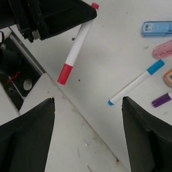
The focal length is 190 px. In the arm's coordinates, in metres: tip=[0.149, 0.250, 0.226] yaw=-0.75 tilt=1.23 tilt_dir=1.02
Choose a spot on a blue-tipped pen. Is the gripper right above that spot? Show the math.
Blue-tipped pen: at (135, 83)
Spot straight below the gripper: (154, 118)
Offset right in the image ~ -0.025 m
Offset up in the image ~ 0.062 m
Image right, in the arm's axes = (cos(yaw), sin(yaw)) = (cos(-0.75), sin(-0.75)) = (0.732, -0.682)
Image up, in the arm's axes = (-sin(yaw), cos(yaw)) = (0.682, 0.732)
Move = offset right * image right + offset up * image up = -0.025 * (0.732, -0.682) + 0.062 * (0.682, 0.732) = (0.024, 0.062) m
Target = tip + move = (0.149, 0.250) + (0.024, 0.062) = (0.173, 0.312) m
Length of the move = sqrt(0.024**2 + 0.062**2) = 0.066 m
Lined up (within 0.02 m)? 0.066 >= 0.02, so no
